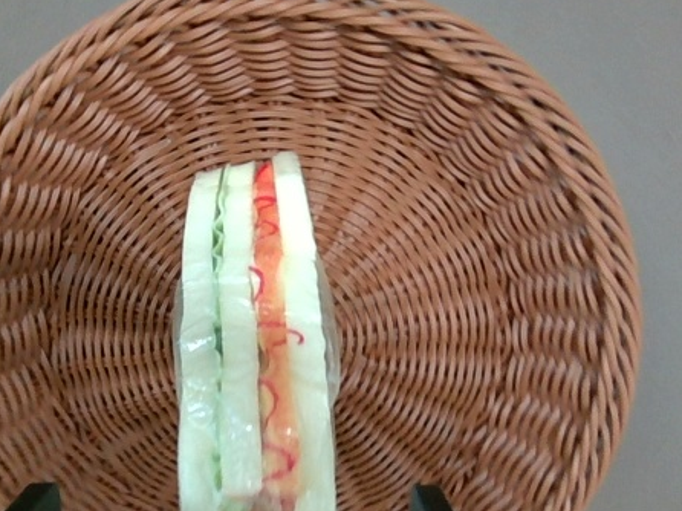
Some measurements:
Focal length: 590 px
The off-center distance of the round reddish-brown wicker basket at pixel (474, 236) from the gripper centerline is 0.101m to the right.
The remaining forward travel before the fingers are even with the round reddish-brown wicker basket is 0.123m.
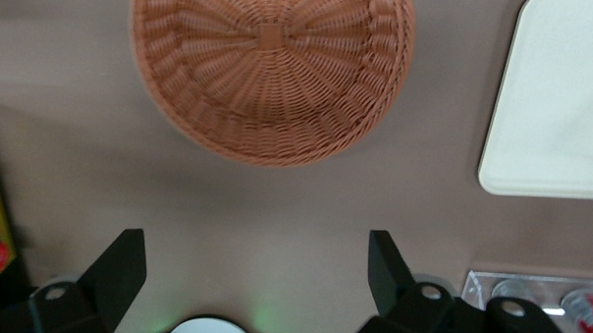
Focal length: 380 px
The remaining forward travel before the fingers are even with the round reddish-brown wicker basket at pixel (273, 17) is 0.288m.
